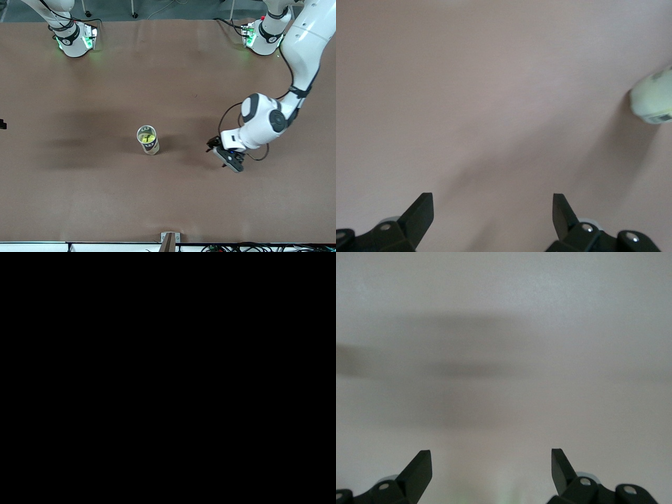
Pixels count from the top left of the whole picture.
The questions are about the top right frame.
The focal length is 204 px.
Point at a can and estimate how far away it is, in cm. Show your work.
Pixel: (652, 97)
Edges: (650, 74), (650, 123)
Apparent size = 123 - 74 = 49 px
Physical size ~ 7.2 cm
Distance from the camera = focal length * physical size / apparent size = 204 * 7.2 / 49 = 30.0 cm
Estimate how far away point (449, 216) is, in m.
0.24
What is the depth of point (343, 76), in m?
0.24
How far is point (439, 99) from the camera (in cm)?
26.0
